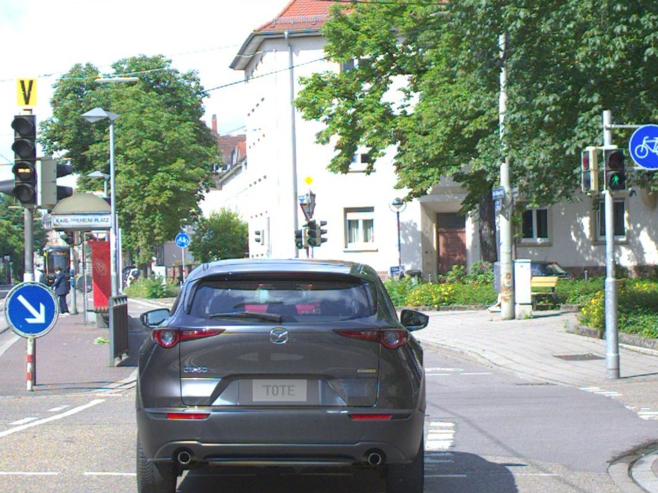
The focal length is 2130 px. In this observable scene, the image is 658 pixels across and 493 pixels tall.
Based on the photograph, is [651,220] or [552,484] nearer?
[552,484]

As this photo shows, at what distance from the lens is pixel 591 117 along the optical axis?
3407cm

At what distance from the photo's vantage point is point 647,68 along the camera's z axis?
3362 centimetres

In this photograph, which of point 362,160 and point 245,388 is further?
point 362,160

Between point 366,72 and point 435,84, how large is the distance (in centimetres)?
427

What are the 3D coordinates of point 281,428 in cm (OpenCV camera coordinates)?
(-27, 104, 1226)

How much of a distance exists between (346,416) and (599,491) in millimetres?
2542

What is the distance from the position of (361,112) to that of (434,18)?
477cm

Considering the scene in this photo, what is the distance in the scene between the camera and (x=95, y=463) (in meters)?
15.8

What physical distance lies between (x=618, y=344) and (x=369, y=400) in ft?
73.6

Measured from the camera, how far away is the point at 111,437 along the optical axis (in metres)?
18.3

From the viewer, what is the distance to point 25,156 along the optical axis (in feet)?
84.1

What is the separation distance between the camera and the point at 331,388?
12415mm

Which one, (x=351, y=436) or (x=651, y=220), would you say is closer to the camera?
(x=351, y=436)

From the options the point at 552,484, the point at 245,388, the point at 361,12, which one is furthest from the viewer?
the point at 361,12

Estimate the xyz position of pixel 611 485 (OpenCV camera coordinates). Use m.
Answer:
(1.91, 1.61, 14.48)

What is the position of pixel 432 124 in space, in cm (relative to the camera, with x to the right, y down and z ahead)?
(351, -410, 7245)

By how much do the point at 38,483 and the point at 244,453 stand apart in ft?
7.89

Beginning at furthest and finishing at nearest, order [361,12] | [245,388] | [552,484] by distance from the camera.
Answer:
1. [361,12]
2. [552,484]
3. [245,388]

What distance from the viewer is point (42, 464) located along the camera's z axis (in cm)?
1567

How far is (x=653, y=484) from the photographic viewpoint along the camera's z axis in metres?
14.7

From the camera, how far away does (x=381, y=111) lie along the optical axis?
240 ft

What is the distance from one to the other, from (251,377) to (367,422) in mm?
726
